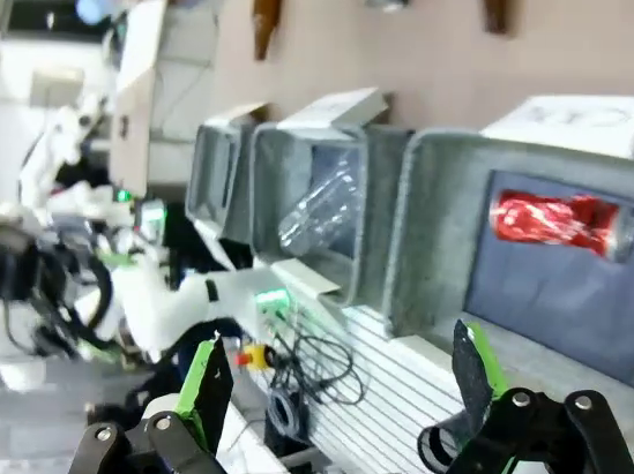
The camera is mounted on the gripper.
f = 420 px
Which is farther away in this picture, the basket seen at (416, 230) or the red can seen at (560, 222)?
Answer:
The basket
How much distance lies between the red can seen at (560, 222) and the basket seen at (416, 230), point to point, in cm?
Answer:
Approx. 14.9 cm
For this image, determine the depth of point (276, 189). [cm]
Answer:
Approx. 70.8 cm
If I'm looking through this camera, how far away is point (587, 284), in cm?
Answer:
Approx. 33.6 cm
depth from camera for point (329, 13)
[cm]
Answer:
Approx. 65.2 cm
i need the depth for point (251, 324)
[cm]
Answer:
Approx. 102.4 cm
